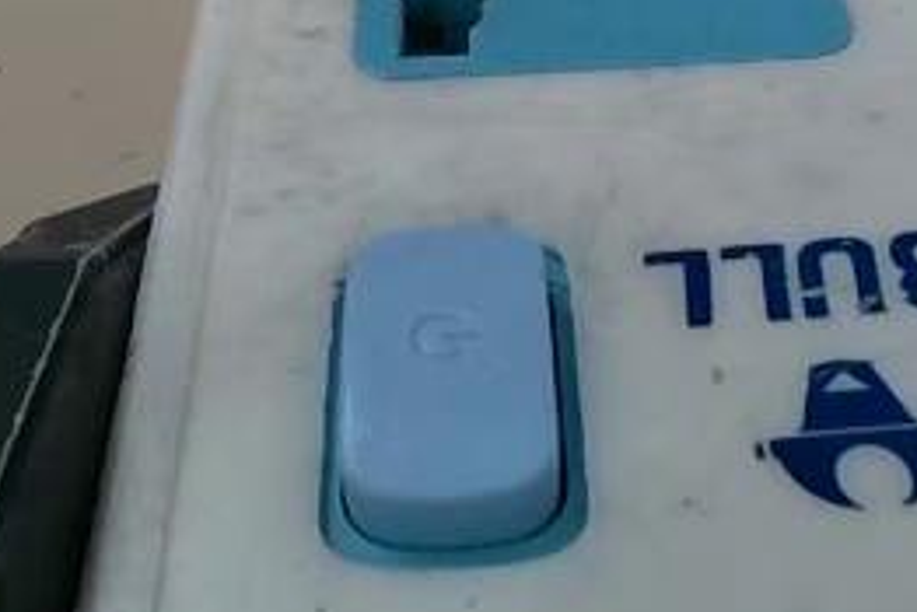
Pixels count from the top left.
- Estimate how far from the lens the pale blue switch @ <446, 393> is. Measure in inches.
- 2.6 inches
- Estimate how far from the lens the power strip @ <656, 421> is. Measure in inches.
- 2.7 inches
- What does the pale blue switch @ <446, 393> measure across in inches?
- 0.4 inches
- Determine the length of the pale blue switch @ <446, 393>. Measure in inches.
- 0.6 inches
